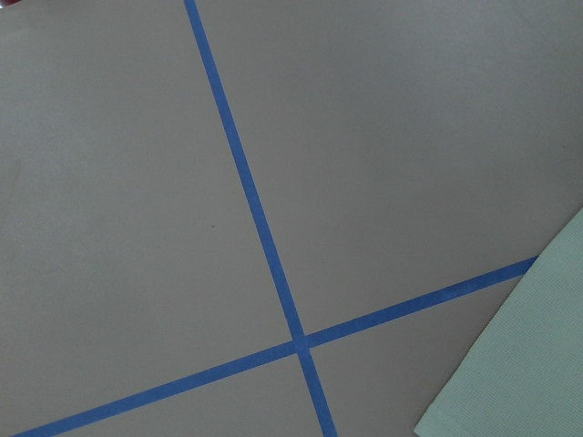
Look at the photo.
The camera sees the point at (x=317, y=228) at a depth of 0.347 m.
In this image, the depth of the point at (x=478, y=414) is roughly 0.307 m.
Along the camera's viewing axis, the point at (x=353, y=55) is 0.378 m out.
The point at (x=478, y=414) and the point at (x=441, y=420) are 0.027 m apart.
